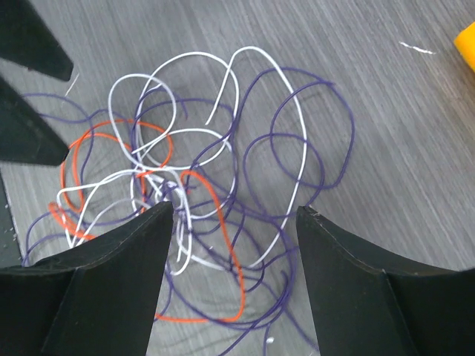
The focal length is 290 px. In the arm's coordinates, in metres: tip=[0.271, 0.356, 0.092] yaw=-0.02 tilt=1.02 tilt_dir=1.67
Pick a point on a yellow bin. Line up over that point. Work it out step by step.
Yellow bin: at (464, 42)
Where the gripper would land: (253, 214)
Offset right in the picture: about 0.136 m
Offset up in the picture: about 0.105 m
Picture right, in the arm's axes = (cos(yaw), sin(yaw)) = (cos(-0.02), sin(-0.02)) = (1.000, -0.020)
Picture up, in the arm's axes = (-sin(yaw), cos(yaw)) = (0.020, 1.000)
Move = offset right * picture right + offset up * picture up = 0.136 * (1.000, -0.020) + 0.105 * (0.020, 1.000) = (0.138, 0.102) m
New position = tip + move = (0.271, 0.356) + (0.138, 0.102) = (0.409, 0.458) m
Length of the move = sqrt(0.138^2 + 0.102^2) = 0.172 m
Lined up already (within 0.02 m)? 0.172 >= 0.02, so no
